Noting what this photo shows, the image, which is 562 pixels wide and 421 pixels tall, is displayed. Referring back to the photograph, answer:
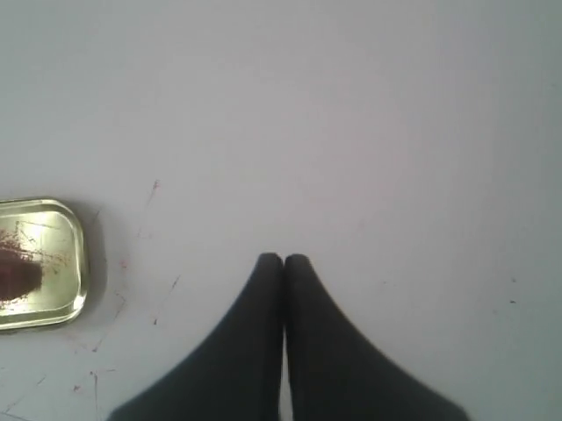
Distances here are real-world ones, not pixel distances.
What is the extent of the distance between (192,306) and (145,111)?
0.133 metres

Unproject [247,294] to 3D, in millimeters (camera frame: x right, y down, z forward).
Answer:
(-7, 23, 96)

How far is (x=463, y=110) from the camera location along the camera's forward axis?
292mm

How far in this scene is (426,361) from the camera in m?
0.282

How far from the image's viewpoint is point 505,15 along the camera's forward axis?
0.297 m

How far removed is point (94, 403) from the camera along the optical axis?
0.280 m

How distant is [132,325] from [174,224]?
71 mm

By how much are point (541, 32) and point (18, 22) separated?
0.354 meters

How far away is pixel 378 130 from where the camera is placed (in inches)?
11.48

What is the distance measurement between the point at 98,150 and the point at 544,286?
0.307 meters

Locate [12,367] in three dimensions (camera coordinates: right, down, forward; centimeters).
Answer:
(-17.2, 11.2, 28.0)

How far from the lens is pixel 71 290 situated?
28.1 centimetres

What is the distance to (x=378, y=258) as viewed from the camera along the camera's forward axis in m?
0.286

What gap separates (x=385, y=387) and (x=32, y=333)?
0.286 metres

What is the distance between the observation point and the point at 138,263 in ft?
0.936

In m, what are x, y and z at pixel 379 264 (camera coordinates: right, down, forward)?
(0.066, 0.047, 0.286)

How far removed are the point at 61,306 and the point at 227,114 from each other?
16.4cm

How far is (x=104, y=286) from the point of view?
0.284 metres
